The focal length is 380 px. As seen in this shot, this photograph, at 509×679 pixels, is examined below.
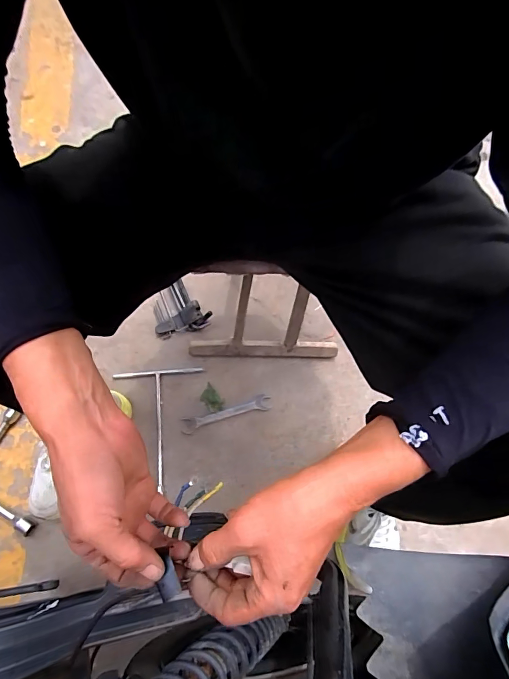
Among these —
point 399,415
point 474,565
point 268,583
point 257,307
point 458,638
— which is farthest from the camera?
point 257,307

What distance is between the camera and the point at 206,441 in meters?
0.76

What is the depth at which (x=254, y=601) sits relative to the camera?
0.23 m

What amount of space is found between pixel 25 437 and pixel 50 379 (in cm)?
60.6

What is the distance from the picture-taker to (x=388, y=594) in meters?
0.32

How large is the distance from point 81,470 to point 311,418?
0.60 meters

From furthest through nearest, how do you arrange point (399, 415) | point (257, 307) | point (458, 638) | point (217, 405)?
point (257, 307) > point (217, 405) > point (458, 638) > point (399, 415)

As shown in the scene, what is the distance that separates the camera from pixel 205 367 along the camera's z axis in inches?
31.98

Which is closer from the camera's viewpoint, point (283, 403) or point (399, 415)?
point (399, 415)

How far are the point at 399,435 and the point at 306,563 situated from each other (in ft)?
0.34

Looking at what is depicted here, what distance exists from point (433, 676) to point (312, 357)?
599 millimetres

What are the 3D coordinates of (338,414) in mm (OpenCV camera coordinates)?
(167, 167, 781)

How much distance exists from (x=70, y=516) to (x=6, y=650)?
0.24 meters

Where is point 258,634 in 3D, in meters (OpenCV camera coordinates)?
(0.004, 0.270, 0.300)

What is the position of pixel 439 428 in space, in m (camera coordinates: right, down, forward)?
(0.119, 0.062, 0.251)

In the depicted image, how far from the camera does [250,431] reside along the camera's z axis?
77.7cm

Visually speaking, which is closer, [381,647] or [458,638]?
[381,647]

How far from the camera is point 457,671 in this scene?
29.6 centimetres

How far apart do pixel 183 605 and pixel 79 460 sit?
9.68 inches

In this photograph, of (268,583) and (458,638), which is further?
(458,638)

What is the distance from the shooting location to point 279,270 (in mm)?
577

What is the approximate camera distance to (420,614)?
31.9 cm

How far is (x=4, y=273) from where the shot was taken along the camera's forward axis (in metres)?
0.26
